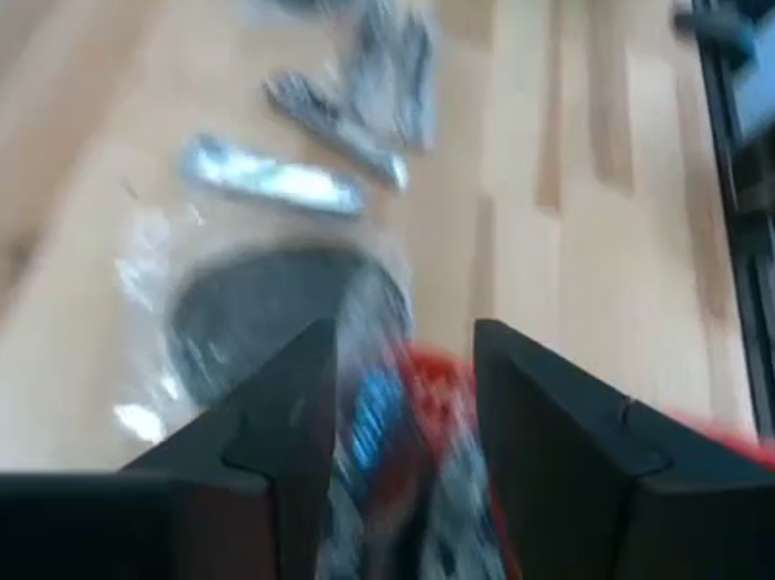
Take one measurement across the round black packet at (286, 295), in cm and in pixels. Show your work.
True size ≈ 9.2 cm
Opposite edges: (171, 356), (366, 254)
Apparent size = √((366 - 171)² + (356 - 254)²) = 220 px
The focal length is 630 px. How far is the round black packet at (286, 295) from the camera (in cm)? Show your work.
Distance from the camera = focal length · true size / apparent size = 630 · 9.2 / 220 = 26.3 cm
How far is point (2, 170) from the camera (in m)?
0.262
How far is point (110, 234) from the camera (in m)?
0.259
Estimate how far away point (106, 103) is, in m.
0.289
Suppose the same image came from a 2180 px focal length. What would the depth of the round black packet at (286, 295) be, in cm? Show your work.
Distance from the camera = focal length · true size / apparent size = 2180 · 9.2 / 220 = 91.2 cm
